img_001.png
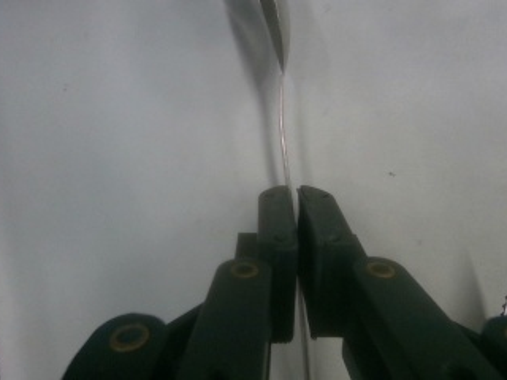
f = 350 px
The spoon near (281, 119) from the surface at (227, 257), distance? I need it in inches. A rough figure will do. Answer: Approx. 2 in
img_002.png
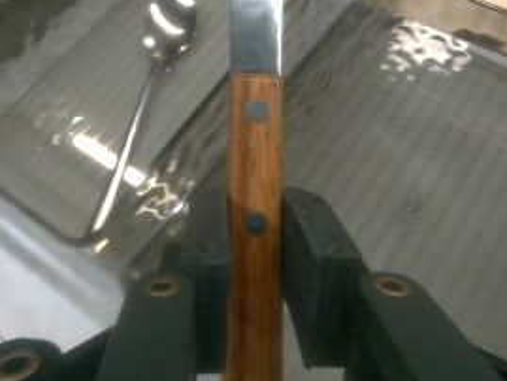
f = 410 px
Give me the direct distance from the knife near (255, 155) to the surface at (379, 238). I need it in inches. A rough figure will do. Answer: Approx. 6 in
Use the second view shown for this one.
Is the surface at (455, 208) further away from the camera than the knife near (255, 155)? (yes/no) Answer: Yes
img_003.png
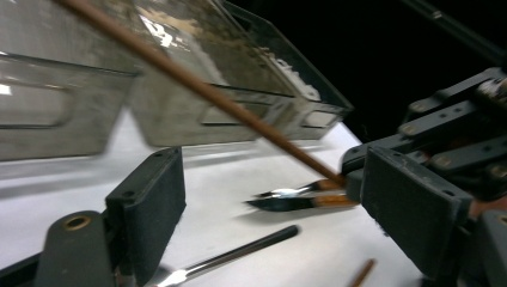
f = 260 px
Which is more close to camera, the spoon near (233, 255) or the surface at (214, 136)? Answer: The spoon near (233, 255)
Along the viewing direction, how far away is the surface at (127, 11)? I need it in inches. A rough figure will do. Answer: Approx. 9 in
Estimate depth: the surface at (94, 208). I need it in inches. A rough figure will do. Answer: Approx. 6 in
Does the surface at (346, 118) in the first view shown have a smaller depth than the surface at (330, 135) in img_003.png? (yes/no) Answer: Yes
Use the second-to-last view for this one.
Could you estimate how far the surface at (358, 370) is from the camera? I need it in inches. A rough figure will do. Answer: Approx. 3 in
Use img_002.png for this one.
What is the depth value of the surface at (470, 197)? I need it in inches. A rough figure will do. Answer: Approx. 9 in
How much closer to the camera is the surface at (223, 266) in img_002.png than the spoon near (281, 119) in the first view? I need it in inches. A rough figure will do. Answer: 2 in
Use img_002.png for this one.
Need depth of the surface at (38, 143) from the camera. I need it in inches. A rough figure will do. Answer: Approx. 10 in
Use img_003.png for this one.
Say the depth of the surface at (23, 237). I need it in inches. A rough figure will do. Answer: Approx. 5 in
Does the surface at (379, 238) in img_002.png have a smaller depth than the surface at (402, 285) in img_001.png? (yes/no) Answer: No
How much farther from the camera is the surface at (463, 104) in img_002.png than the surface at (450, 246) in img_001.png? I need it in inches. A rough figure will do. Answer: 6 in
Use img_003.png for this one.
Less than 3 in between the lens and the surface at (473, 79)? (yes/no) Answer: No
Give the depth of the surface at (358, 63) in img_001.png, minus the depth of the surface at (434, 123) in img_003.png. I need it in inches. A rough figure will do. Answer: -1 in
